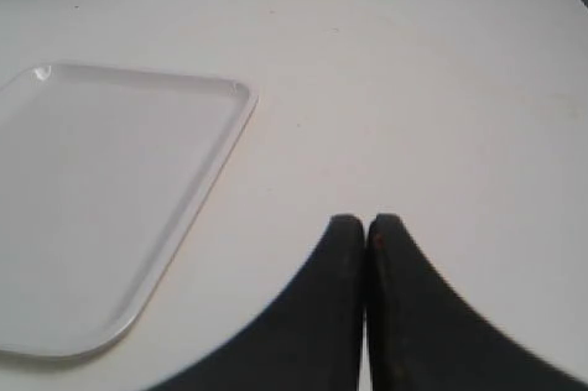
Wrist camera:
<question>Does the tray seen at column 84, row 188 appear on the left or right relative to the tool tip? Answer in a sentence.</question>
<answer>That's left.</answer>
